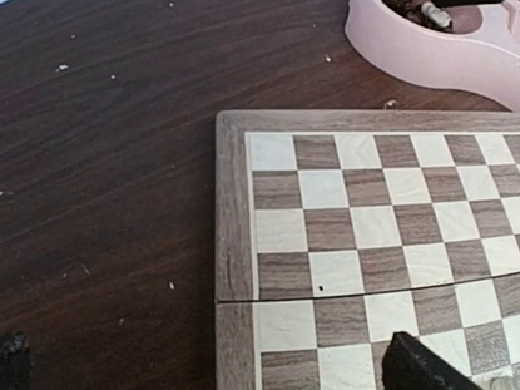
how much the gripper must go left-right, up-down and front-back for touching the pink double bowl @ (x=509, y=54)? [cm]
About 28 centimeters right, 3 centimeters up and 26 centimeters forward.
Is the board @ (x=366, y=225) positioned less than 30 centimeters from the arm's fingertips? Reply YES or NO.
YES
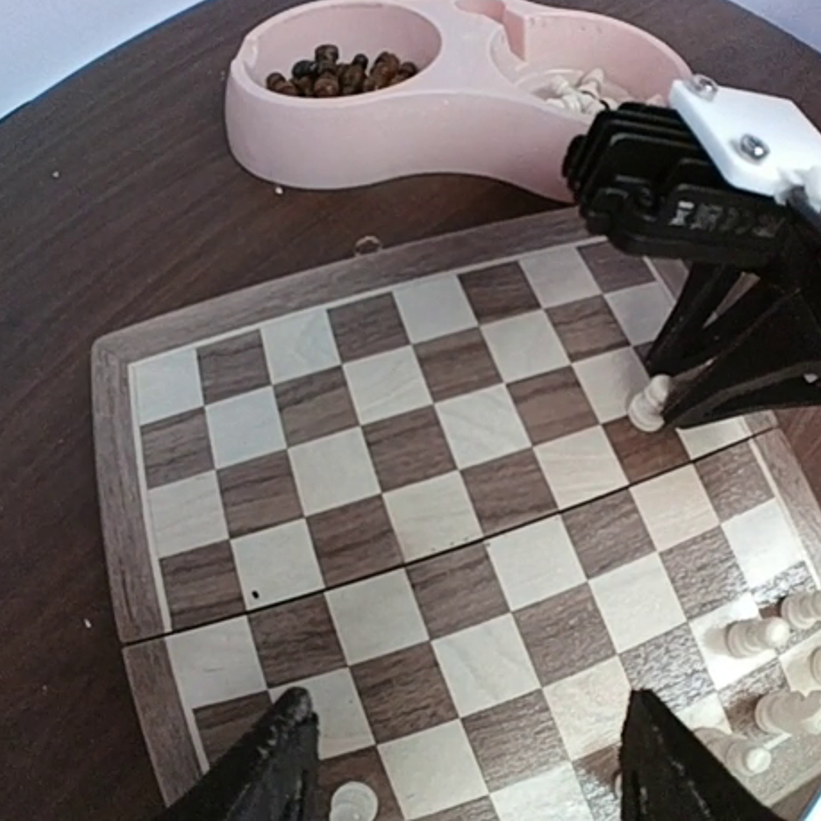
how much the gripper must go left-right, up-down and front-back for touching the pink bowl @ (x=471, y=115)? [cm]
About 0 centimeters left, 11 centimeters up and 28 centimeters forward.
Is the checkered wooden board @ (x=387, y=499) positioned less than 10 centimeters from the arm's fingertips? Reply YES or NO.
NO
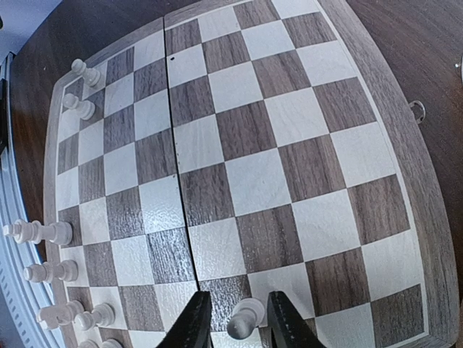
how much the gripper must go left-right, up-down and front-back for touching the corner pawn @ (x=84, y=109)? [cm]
About 12 centimeters left, 7 centimeters up and 11 centimeters forward.
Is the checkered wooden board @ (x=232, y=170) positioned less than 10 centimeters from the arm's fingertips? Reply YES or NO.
YES
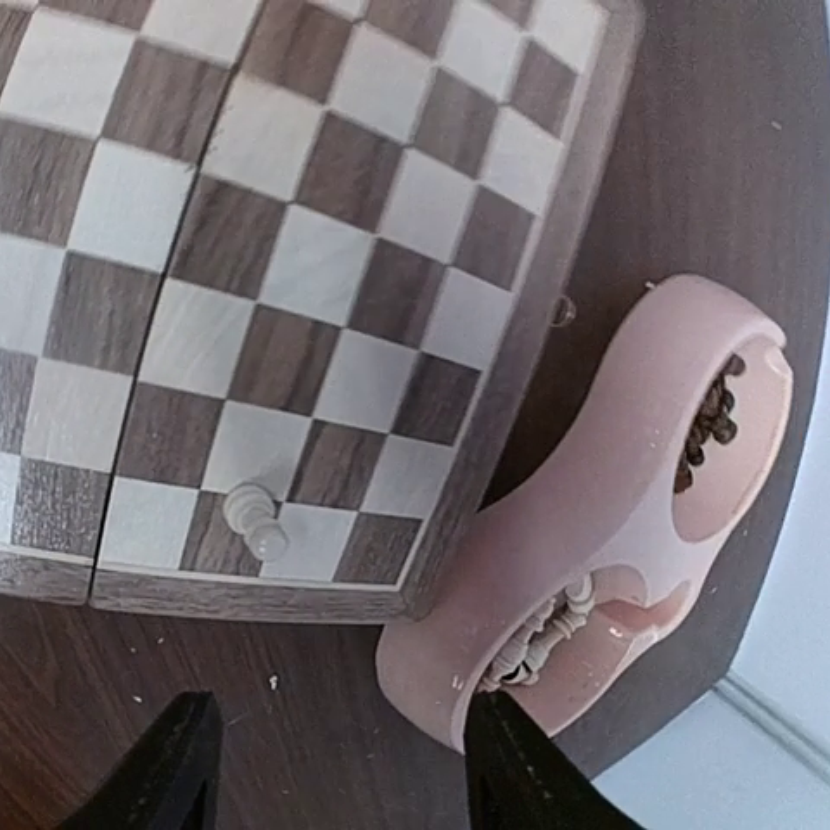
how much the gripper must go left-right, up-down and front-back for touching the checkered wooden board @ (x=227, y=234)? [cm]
About 3 centimeters left, 7 centimeters up and 10 centimeters forward.
